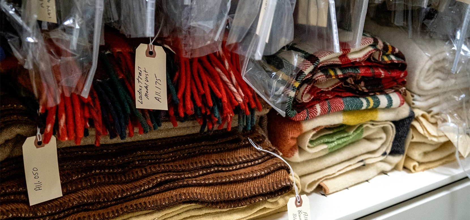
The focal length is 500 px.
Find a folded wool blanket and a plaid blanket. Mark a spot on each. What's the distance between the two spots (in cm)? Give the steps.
Folded wool blanket: at (184, 97), depth ≈ 84.9 cm
Plaid blanket: at (337, 75), depth ≈ 98.1 cm
Offset across the image ≈ 29.2 cm
Depth offset = 98.1 − 84.9 = 13.2 cm
Straight-line distance = √(offset across the image² + depth offset²) = √(29.2² + 13.2²) = 32.0 cm
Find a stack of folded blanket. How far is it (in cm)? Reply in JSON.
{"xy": [343, 115], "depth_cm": 102.4}
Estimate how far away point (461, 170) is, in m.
1.184
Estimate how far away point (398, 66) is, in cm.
107.8
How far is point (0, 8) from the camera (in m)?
0.708
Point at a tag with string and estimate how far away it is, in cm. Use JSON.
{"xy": [41, 169], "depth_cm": 80.7}
